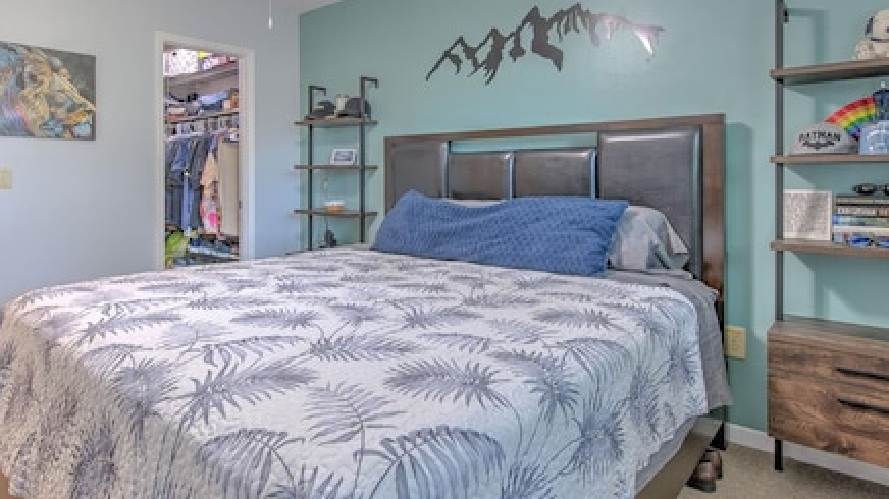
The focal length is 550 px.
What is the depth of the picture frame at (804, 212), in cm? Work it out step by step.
Opposite edges: (807, 189), (807, 241)
Real size: about 20.8 cm
Apparent size = 241 - 189 = 52 px
Distance from the camera = focal length * real size / apparent size = 550 * 20.8 / 52 = 220.0 cm
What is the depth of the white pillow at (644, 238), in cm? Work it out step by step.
Opposite edges: (609, 256), (690, 256)
Real size: about 35.1 cm
Apparent size = 690 - 609 = 81 px
Distance from the camera = focal length * real size / apparent size = 550 * 35.1 / 81 = 238.3 cm
